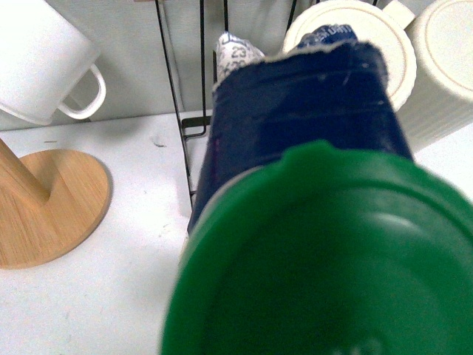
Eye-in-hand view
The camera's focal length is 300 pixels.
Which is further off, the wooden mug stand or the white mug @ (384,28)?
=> the wooden mug stand
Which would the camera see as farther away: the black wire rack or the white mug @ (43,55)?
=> the black wire rack
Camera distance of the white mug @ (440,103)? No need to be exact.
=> 173 mm
